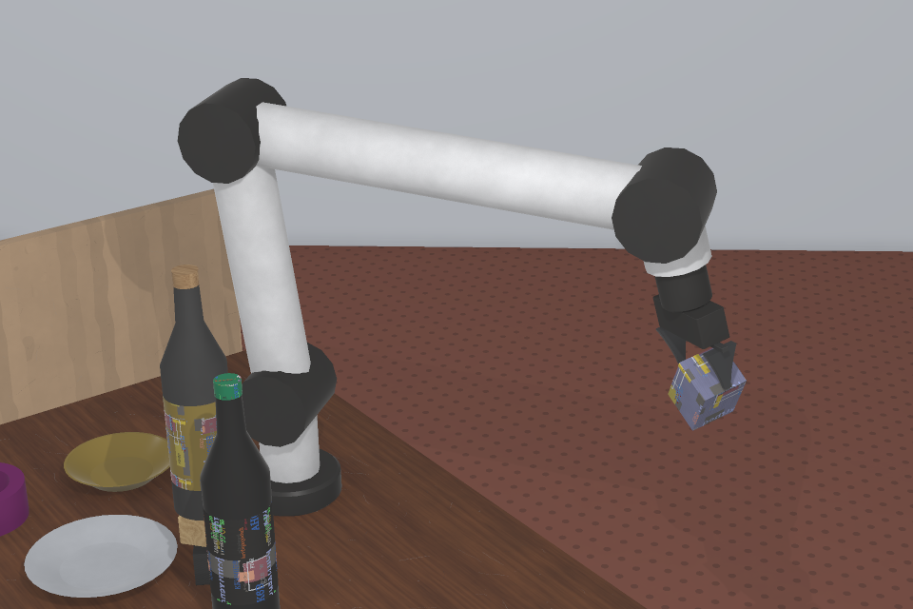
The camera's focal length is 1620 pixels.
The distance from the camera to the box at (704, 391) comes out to 1.81 metres.
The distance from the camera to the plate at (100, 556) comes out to 1.95 metres.
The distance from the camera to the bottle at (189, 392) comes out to 1.81 metres.
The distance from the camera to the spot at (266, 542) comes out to 1.78 metres.
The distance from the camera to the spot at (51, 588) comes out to 1.87 metres.
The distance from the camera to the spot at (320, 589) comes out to 1.89 metres.
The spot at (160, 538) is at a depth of 1.97 metres.
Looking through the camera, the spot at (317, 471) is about 2.06 metres away.
